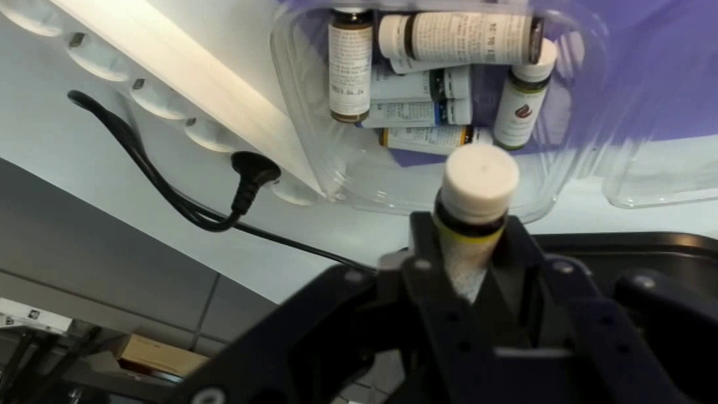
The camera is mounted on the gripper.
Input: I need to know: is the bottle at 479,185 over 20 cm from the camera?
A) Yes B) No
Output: B) No
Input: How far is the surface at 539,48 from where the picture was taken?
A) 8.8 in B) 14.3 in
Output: A) 8.8 in
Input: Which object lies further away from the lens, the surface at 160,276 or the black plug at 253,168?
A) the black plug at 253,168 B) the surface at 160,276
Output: B) the surface at 160,276
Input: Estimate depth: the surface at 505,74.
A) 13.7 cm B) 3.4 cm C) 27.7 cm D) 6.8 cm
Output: C) 27.7 cm
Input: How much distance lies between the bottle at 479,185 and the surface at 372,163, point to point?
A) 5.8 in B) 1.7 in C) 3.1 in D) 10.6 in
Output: D) 10.6 in
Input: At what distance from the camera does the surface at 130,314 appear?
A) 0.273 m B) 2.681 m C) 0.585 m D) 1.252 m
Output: D) 1.252 m
